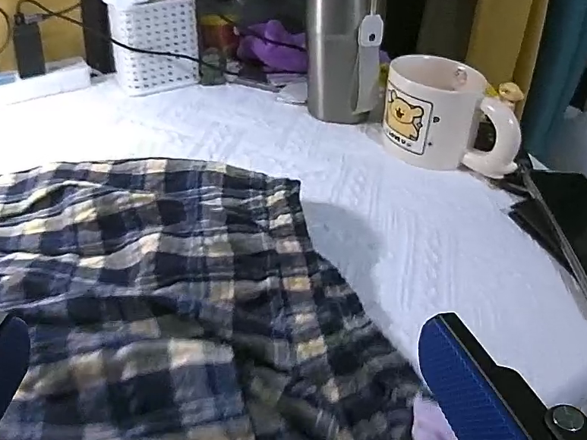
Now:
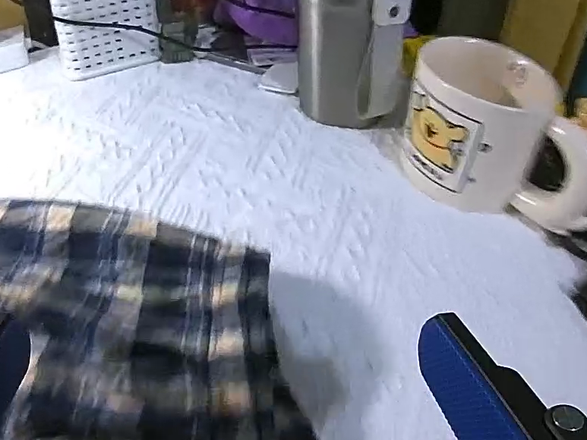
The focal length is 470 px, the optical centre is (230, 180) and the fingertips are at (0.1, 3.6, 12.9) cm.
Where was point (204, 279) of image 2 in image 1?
[261, 192]
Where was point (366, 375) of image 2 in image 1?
[368, 250]
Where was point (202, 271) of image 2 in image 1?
[259, 189]
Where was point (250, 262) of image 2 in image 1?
[288, 183]
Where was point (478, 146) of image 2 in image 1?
[431, 119]
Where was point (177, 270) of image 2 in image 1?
[243, 189]
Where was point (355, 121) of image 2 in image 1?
[349, 117]
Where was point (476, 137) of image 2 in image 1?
[429, 113]
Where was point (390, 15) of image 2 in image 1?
[370, 40]
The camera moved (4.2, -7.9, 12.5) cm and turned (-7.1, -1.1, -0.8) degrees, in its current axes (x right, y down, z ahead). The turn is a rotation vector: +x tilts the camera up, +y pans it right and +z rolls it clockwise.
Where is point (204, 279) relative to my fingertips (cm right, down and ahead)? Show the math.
Match in image 1: (261, 192)
Lens distortion: small
With the camera's turn undone = (261, 192) rotated by (7.1, 1.1, 0.8) degrees = (270, 134)
Parallax in y = 134 - 279 = -145 px
Pixels from centre = 134 - 180 = -46 px
Depth = (focal length * move down - pixels from centre * move ahead) / parallax = (470 * (-7.9) - (-46) * 12.5) / (-145) = (-3713 - (-575)) / (-145) = -3138 / (-145) = 21.6 cm
Right of the camera = (x - centre x) * depth / focal length = (204 - 230) * 21.6 / 470 = -1.2 cm
Down from the camera = (y - centre y) * depth / focal length = (279 - 180) * 21.6 / 470 = 4.5 cm
Offset = (right, down, depth) - fingertips = (-1.2, 4.5, 21.6) - (0.1, 3.6, 12.9) = (-1.3, 0.9, 8.7) cm
Would the fingertips close on that exact spot? no
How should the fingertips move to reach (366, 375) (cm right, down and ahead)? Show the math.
Match in image 1: (368, 250)
Lens distortion: too large to triangulate
Estimated depth: about 19.9 cm
Right of the camera: about 6.4 cm
Down from the camera: about 9.1 cm
Offset = (right, down, depth) - fingertips = (6.4, 9.1, 19.9) - (0.1, 3.6, 12.9) = (6.3, 5.5, 7.0) cm
Would the fingertips close on that exact spot? no
